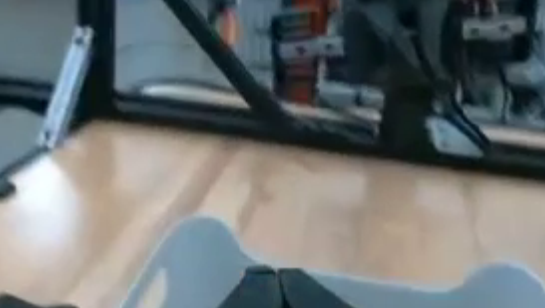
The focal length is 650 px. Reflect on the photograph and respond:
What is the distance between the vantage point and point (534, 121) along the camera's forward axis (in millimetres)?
2249

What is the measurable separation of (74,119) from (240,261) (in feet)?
1.40

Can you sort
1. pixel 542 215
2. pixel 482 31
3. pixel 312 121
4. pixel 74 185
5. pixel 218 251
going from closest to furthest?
pixel 218 251, pixel 482 31, pixel 74 185, pixel 542 215, pixel 312 121

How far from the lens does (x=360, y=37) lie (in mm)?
459

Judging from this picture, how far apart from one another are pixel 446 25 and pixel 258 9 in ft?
7.89

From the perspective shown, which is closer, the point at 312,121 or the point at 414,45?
the point at 414,45

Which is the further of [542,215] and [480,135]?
[480,135]

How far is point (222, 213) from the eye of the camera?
552 mm

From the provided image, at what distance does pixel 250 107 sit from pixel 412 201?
0.716 ft

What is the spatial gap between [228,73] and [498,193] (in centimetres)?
30.6

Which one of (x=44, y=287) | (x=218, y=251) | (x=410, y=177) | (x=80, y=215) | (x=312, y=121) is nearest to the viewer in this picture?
(x=218, y=251)

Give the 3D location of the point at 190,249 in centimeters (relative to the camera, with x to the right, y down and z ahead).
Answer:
(-4.6, 5.3, 35.7)

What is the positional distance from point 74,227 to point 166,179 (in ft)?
0.42

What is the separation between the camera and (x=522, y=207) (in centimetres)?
63.4

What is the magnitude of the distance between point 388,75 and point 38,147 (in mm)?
378

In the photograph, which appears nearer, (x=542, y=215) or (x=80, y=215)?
(x=80, y=215)

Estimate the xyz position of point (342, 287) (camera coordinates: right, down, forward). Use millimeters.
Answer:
(38, 75, 365)

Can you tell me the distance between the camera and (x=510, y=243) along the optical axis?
1.829ft

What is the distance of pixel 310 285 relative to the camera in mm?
96

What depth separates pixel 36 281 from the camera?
424mm

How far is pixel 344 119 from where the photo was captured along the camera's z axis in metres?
0.78

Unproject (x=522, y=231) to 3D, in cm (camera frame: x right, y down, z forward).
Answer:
(21.5, 6.8, 58.1)

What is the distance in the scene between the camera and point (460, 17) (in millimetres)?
497
